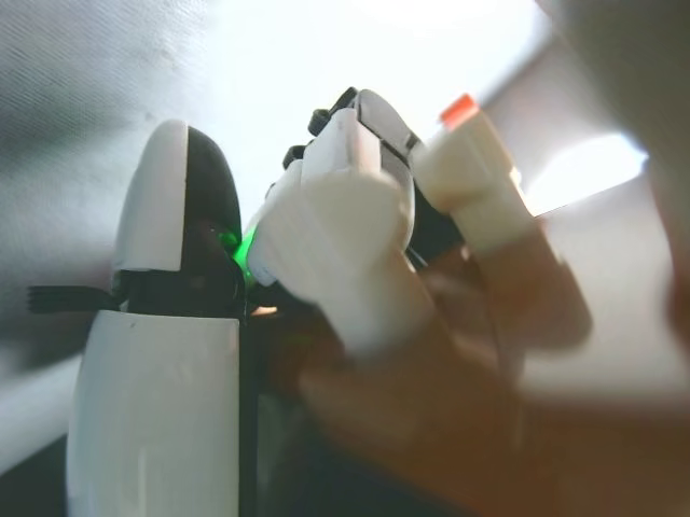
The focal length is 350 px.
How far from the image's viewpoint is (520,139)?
0.409m

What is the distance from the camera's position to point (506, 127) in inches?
16.06

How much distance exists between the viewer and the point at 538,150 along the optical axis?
40.6 centimetres

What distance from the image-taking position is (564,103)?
0.361 metres

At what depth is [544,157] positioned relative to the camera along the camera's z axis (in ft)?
1.341
